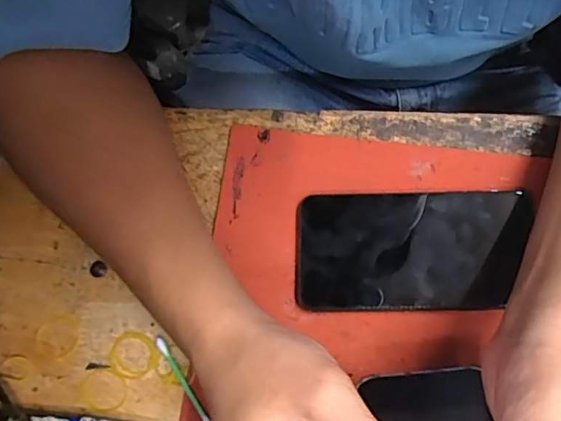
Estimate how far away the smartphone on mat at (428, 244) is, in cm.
34.7
